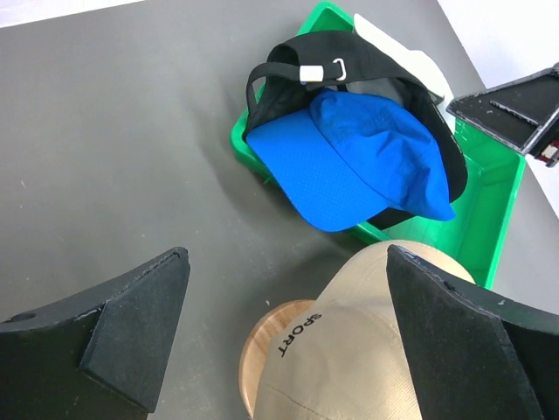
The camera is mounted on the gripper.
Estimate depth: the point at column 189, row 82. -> 42.2 cm
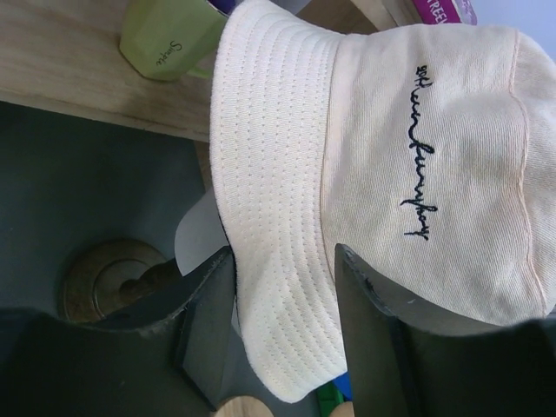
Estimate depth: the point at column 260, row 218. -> 15.6 cm
